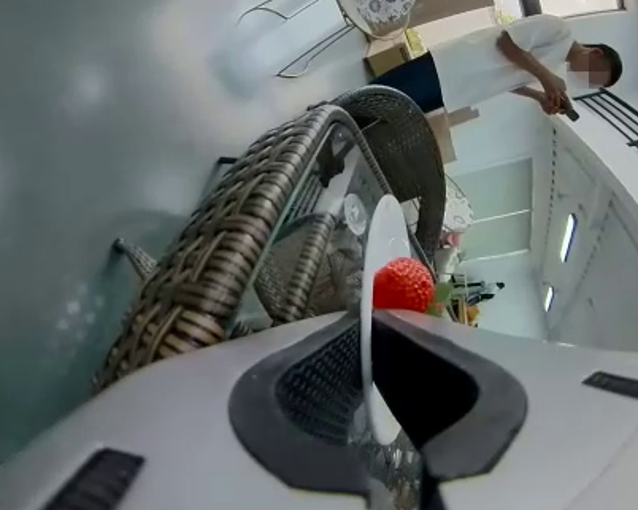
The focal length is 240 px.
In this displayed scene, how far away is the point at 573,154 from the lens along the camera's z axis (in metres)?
2.036

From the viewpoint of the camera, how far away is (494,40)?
492 millimetres

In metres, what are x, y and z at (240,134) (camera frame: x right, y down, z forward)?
(-0.310, -0.434, 0.820)

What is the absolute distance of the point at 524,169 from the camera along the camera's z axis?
3.251 m

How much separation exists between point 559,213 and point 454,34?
12.207 ft

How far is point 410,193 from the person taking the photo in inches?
24.59

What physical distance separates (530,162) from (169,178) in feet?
16.760

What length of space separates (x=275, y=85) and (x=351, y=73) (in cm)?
117.2

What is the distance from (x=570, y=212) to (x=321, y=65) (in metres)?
4.378

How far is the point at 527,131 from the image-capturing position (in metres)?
2.651

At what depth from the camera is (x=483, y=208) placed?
4317mm

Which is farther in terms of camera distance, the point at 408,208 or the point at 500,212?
the point at 500,212

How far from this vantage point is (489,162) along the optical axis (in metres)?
3.401

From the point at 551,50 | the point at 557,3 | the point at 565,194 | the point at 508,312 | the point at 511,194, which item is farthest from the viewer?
the point at 508,312

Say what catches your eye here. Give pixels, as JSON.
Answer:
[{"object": "plate", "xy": [375, 243]}]

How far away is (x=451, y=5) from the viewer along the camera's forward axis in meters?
1.683

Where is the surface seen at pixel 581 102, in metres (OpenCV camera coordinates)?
(3.906, -2.063, 1.764)

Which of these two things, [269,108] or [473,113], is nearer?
[269,108]
